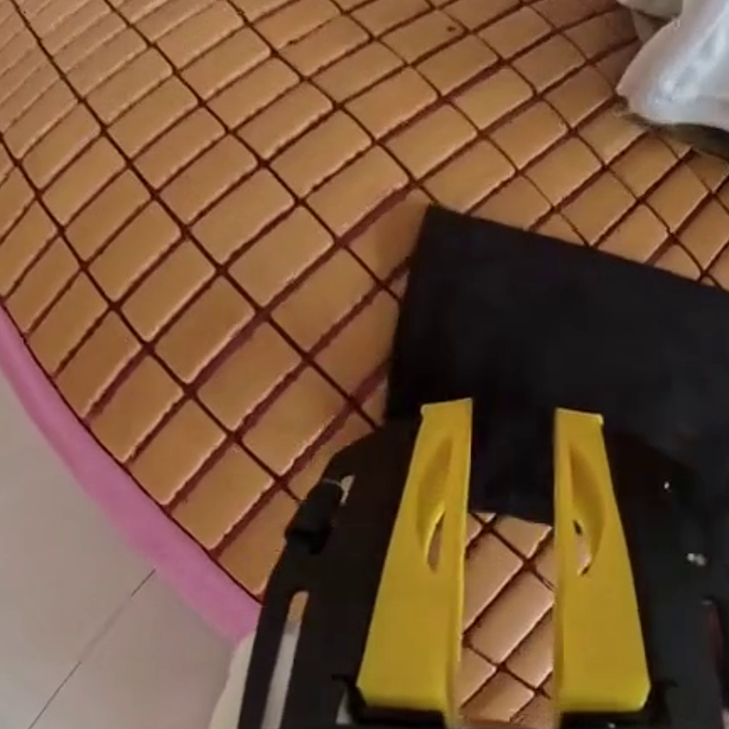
quick q: the surface at x=360, y=657 farther from cam than the surface at x=707, y=34? Answer: no
distance from camera to the surface at x=485, y=338? No need to be exact. Answer: 19 cm
What's the z-distance of the surface at x=226, y=189 from the camera? No need to be exact. Answer: 20 cm
Can you tell if the surface at x=262, y=164 is more than 8 cm away from the camera? Answer: yes
Please tell me the depth of the surface at x=424, y=61 as seen from the camera. No need to be exact. Answer: 21 cm
the depth at the surface at x=544, y=564? No need to be exact. Answer: 19 cm
distance the surface at x=544, y=564 and the surface at x=707, y=34
No need to be exact. Answer: 22 cm
